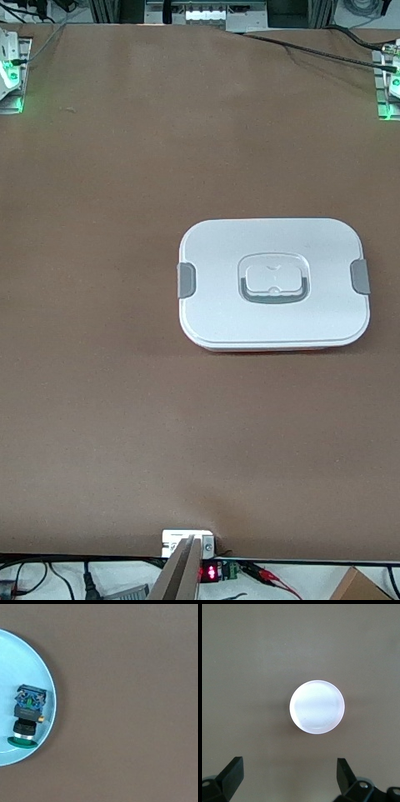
depth from camera for the spot at (15, 630) -> ~501 millimeters.
the depth at the spot at (44, 686)? -> ~509 millimeters.
What depth does the camera see the blue-and-black switch at (26, 711) at? -> ~491 millimeters.
From the spot at (44, 686), how far is the blue-and-black switch at (26, 711)? -> ~43 millimeters.
Camera-to-spot at (81, 644) range? -> ~501 millimeters.
Give the depth of the spot at (1, 775) relative to the camera. -> ~541 millimeters.
the depth at the spot at (36, 657)? -> ~491 millimeters.
So how far away from us is the spot at (27, 627) in this picture? -> ~500 millimeters.
